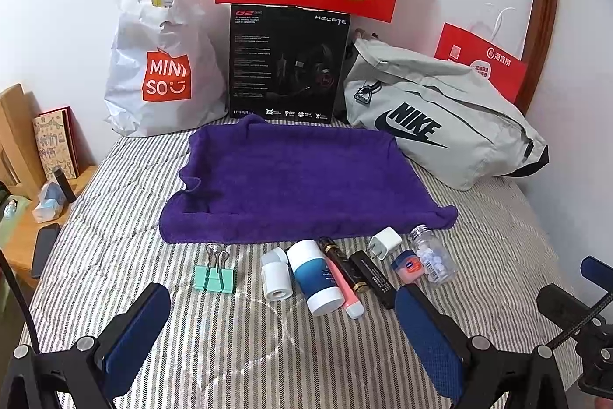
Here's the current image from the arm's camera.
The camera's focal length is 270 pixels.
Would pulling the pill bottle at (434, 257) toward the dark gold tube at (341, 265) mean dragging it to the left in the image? yes
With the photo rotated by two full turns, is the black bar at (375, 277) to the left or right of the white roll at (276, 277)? right
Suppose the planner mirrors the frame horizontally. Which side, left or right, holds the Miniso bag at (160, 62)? right
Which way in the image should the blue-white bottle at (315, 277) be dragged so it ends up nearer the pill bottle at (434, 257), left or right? right
